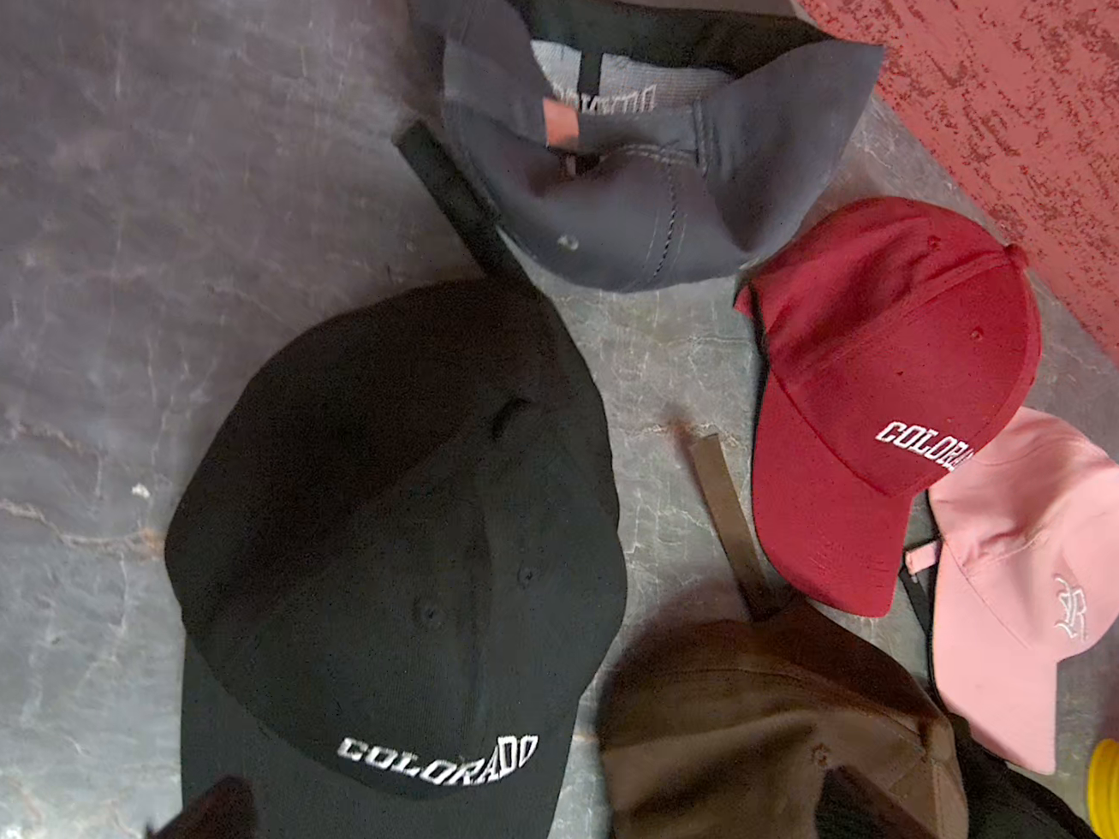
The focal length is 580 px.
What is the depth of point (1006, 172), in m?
0.511
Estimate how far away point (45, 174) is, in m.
0.218
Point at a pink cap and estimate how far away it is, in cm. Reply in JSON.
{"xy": [1029, 568], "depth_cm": 42.1}
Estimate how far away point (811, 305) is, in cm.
34.8
